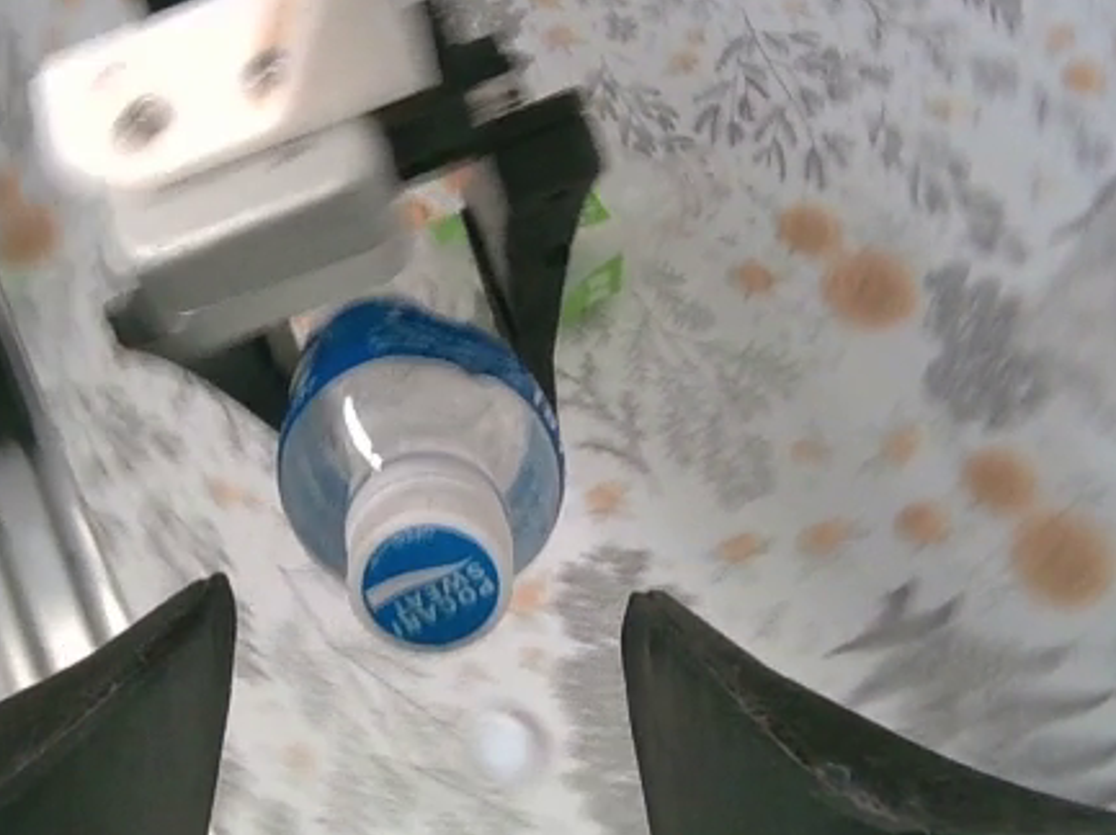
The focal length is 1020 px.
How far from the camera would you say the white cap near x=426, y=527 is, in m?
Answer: ~0.176 m.
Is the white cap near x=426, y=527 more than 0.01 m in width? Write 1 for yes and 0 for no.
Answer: 1
